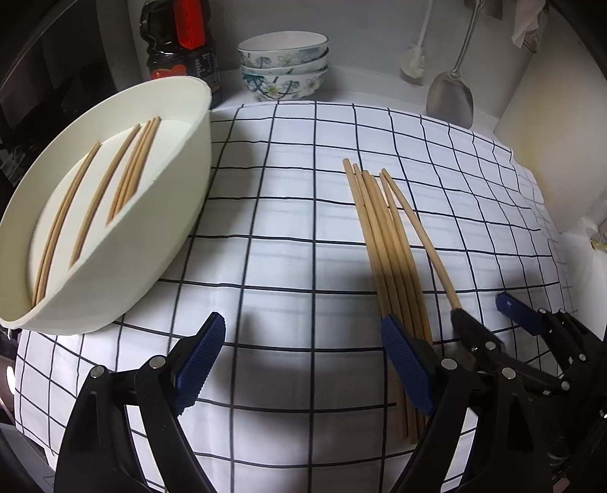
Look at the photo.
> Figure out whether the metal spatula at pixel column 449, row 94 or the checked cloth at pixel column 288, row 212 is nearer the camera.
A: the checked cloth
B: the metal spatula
A: the checked cloth
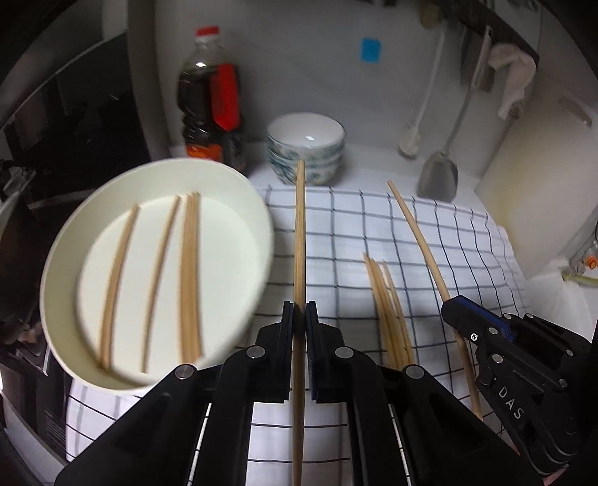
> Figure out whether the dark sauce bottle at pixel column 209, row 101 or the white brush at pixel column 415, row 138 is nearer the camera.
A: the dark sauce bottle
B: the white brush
A: the dark sauce bottle
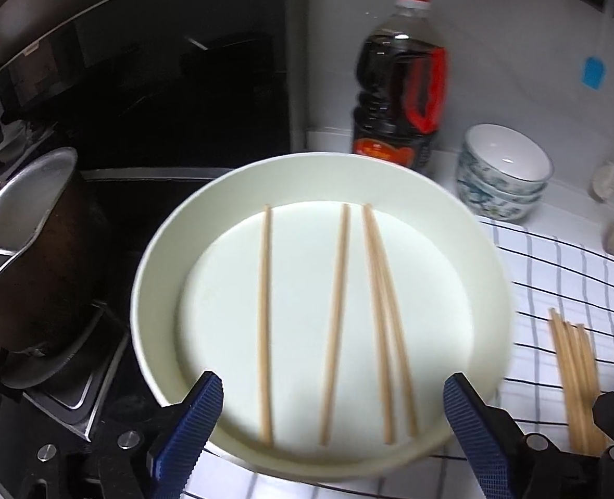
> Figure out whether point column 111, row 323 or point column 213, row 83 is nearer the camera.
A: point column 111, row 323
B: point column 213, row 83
A: point column 111, row 323
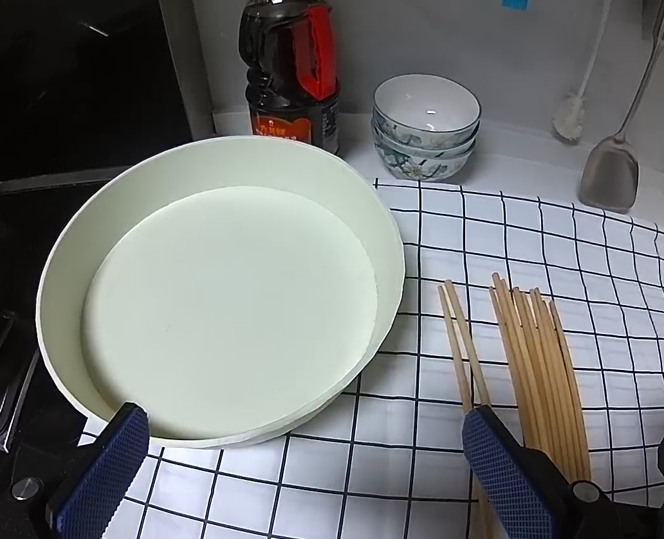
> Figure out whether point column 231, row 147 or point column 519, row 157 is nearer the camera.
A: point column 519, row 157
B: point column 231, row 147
B: point column 231, row 147
